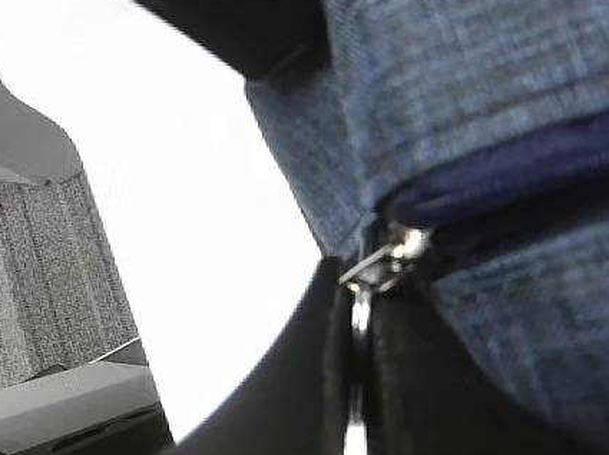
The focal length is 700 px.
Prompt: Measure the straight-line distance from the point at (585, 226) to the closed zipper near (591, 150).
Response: 0.3 in

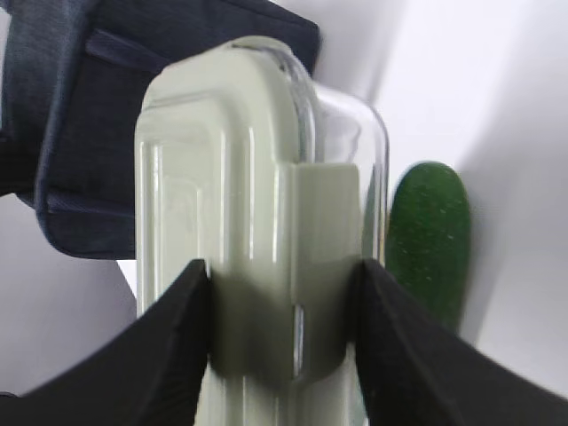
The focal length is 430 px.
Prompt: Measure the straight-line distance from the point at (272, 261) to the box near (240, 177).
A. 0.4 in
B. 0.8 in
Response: B

